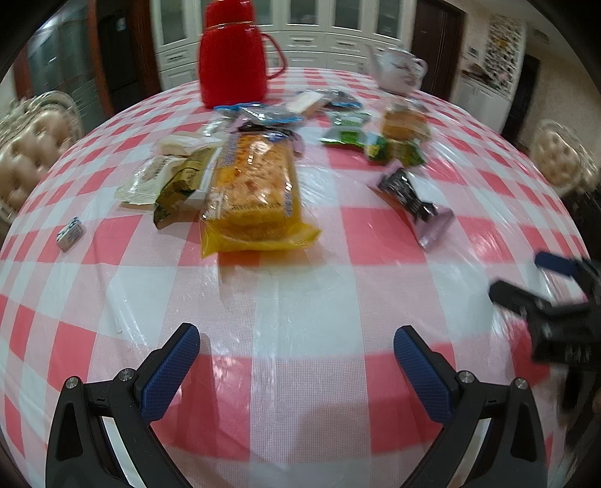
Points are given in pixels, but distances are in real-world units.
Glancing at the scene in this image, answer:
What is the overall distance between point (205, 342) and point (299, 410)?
2.35 inches

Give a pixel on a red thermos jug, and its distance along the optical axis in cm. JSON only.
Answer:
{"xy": [233, 68], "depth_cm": 28.4}

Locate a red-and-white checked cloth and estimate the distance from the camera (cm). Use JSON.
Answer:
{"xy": [301, 300], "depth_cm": 12.7}

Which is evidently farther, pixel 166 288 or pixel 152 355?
pixel 166 288

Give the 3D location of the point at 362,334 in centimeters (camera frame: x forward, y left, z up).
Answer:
(11.5, -3.5, -4.1)

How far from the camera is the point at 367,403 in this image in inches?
3.66

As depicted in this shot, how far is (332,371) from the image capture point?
10.4 cm

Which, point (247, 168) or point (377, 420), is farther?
point (247, 168)

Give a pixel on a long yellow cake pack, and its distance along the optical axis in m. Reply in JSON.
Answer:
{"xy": [255, 195], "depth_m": 0.132}

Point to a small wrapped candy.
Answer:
[70, 234]

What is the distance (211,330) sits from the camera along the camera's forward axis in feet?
0.379

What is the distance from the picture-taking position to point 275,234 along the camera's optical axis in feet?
0.443

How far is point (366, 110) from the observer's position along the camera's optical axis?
1.122 feet

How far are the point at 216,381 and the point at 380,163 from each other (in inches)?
9.34

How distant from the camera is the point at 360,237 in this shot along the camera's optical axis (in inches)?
6.11

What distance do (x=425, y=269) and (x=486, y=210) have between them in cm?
13.8

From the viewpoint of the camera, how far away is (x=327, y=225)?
0.162 meters

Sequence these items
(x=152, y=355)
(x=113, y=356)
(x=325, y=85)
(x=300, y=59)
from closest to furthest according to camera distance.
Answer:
(x=152, y=355) < (x=113, y=356) < (x=325, y=85) < (x=300, y=59)

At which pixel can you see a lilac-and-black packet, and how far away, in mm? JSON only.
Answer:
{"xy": [413, 203], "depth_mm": 152}

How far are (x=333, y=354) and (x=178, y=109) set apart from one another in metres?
0.528

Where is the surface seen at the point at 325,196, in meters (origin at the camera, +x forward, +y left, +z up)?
(0.181, -0.023, 0.050)

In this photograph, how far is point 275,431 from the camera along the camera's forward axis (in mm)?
86
